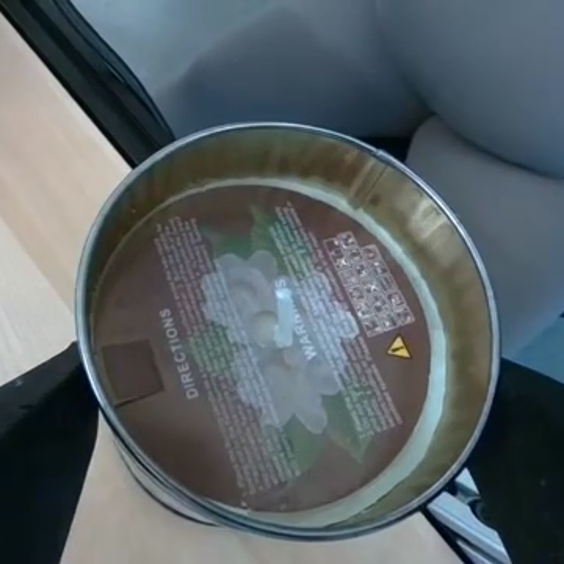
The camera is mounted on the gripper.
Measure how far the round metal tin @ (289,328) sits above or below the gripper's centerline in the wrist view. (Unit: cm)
up: 1.4 cm

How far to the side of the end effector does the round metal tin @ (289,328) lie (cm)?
right: 0.2 cm

